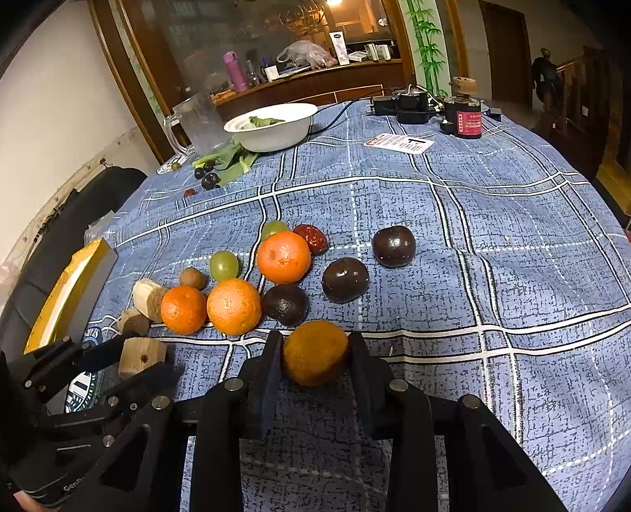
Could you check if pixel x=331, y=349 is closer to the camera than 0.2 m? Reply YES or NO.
YES
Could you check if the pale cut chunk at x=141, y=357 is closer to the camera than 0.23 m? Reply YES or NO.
YES
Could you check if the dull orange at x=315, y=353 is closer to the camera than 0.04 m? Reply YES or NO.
NO
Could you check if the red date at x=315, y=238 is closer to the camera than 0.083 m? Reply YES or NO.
NO
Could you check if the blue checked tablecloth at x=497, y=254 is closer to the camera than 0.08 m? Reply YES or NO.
NO
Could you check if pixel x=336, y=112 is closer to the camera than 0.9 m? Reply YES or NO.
YES
